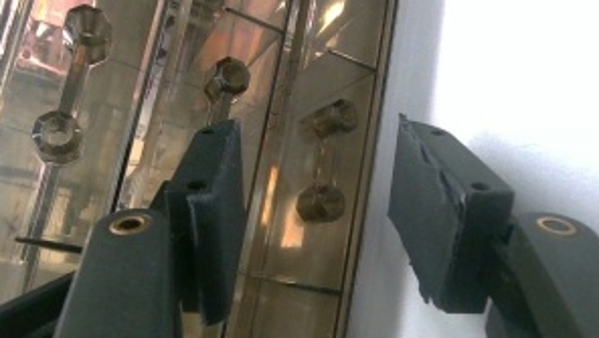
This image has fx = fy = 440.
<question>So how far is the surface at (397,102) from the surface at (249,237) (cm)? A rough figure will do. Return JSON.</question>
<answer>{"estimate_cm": 6}</answer>
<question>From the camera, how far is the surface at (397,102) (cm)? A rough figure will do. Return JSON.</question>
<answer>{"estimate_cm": 14}</answer>
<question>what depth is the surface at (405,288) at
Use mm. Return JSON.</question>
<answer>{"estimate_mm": 112}</answer>
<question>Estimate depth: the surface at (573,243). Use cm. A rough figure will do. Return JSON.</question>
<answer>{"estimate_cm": 6}</answer>
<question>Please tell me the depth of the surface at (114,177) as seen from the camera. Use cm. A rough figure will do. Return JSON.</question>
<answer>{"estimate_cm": 10}</answer>
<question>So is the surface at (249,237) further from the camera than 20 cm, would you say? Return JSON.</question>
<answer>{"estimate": false}</answer>
